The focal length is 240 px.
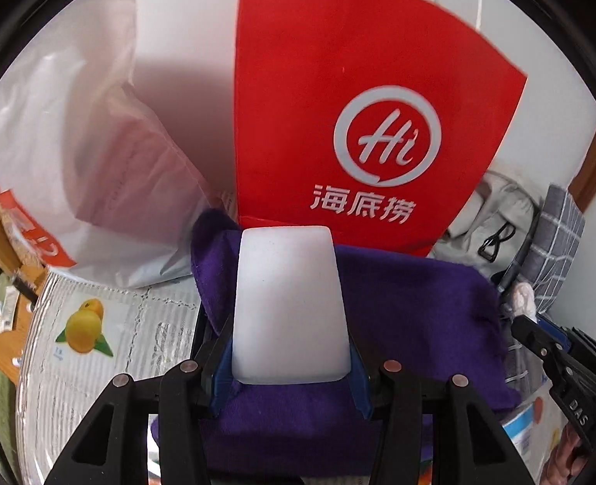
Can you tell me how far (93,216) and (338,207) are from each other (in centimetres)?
18.9

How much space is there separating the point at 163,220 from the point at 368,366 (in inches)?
6.91

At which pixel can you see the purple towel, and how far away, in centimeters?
[418,313], 23.9 centimeters

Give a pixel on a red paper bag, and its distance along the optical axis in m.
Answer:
[352,119], 0.144 m

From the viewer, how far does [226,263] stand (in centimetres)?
21.1

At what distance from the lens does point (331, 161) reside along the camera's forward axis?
0.567 ft

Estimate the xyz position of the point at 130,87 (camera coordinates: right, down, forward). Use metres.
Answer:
(-0.129, -0.126, 0.123)

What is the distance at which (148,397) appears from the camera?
0.06 m

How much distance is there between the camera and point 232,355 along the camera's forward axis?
0.09 metres

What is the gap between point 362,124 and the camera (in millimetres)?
147

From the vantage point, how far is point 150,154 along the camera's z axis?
0.455 feet

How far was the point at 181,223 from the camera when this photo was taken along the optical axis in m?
0.19

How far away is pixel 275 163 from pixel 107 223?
0.13m

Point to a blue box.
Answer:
[526,417]

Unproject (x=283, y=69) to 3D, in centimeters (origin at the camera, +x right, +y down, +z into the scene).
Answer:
(-0.8, -10.9, 12.0)

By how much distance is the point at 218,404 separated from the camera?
0.07 m

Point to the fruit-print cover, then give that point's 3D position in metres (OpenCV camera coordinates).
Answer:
(92,340), at (-0.207, 0.094, 0.157)

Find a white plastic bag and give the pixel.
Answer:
(81, 146)

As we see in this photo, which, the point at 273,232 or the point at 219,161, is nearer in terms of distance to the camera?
the point at 273,232

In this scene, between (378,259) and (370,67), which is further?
(378,259)

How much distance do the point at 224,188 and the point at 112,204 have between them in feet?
0.60

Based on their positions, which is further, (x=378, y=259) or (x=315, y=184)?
(x=378, y=259)

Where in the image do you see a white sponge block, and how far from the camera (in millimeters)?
(290, 305), 102 millimeters
